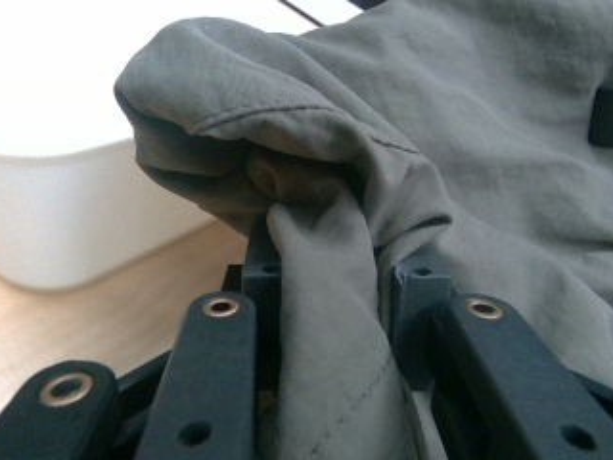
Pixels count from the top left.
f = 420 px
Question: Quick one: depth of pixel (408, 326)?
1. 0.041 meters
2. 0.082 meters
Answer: 2

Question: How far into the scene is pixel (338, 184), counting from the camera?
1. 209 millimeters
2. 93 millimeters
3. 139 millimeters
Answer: 2

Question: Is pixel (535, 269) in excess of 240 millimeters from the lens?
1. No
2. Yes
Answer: 1

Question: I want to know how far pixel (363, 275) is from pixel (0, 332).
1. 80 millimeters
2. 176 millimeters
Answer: 2

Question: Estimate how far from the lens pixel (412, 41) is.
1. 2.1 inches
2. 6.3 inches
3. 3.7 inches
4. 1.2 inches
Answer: 2

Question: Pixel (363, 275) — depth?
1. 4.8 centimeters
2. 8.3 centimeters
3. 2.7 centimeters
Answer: 2

